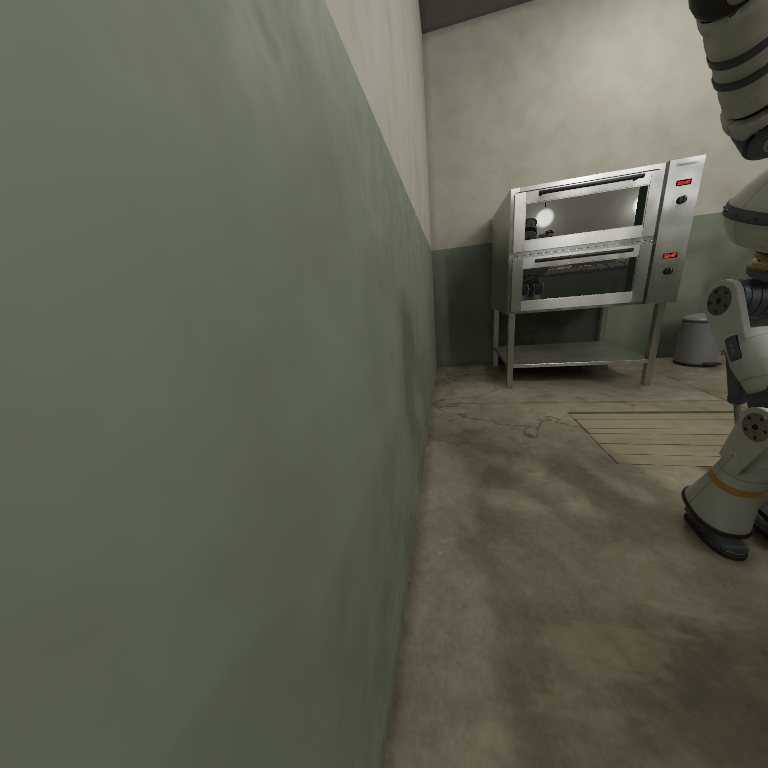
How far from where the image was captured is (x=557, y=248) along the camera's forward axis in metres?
1.773

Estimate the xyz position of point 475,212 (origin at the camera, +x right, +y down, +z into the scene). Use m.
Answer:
(0.784, -1.470, 2.432)

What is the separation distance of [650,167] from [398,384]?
80.63 inches

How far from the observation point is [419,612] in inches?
28.13

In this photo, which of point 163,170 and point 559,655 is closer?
point 163,170

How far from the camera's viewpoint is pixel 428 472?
1257 mm

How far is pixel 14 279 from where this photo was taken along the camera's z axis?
0.286 ft

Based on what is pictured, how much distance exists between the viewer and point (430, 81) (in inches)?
87.41

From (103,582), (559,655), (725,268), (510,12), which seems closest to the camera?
(103,582)

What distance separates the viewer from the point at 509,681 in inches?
22.64

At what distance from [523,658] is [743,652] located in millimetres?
441

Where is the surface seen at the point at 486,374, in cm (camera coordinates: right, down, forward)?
(91.1, -8.4, 252.3)

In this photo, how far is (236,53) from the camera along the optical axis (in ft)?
0.606

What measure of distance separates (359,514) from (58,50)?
431 mm

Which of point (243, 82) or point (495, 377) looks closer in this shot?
point (243, 82)

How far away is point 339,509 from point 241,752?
0.179 m

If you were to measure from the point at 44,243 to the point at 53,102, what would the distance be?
0.164 feet

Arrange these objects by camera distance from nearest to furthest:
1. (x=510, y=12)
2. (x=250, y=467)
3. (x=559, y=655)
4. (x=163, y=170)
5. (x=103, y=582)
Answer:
1. (x=103, y=582)
2. (x=163, y=170)
3. (x=250, y=467)
4. (x=559, y=655)
5. (x=510, y=12)

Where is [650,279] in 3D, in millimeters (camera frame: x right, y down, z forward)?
(1598, -626, 1701)

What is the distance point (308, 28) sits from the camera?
0.287m

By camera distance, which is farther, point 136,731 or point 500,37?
point 500,37

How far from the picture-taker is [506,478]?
1.167m

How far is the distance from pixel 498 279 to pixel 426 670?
2307 millimetres
